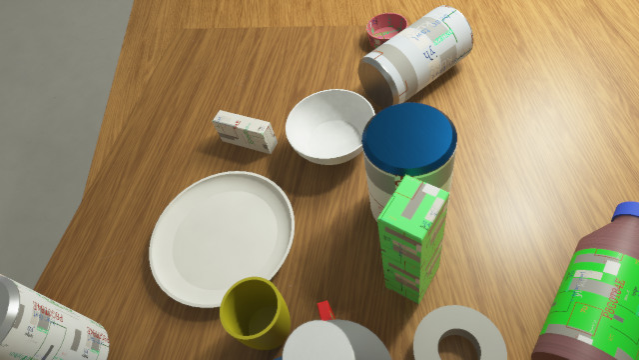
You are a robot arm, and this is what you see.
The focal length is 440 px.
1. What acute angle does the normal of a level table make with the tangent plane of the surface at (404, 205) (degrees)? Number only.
90
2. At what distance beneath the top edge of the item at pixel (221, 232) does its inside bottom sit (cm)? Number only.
1.0
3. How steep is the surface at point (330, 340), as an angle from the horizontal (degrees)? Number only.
0
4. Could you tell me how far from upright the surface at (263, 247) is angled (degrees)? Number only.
90
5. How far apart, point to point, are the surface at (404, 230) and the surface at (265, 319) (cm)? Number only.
17.3
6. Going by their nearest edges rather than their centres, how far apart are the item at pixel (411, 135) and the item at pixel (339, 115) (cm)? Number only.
2.6
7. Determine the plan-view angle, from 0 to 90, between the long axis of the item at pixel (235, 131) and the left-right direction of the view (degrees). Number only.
24
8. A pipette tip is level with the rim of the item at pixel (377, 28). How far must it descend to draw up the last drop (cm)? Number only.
1.9
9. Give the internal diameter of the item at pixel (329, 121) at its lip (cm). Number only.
9.2
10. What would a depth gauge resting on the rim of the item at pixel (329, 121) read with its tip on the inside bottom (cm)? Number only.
3.1
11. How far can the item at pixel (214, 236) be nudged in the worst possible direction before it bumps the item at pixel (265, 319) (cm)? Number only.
1.0
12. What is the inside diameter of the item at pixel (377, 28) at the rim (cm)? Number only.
4.9
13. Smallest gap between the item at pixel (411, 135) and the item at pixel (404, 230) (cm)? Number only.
1.2
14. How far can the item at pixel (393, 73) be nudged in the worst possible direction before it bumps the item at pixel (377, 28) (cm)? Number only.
2.0
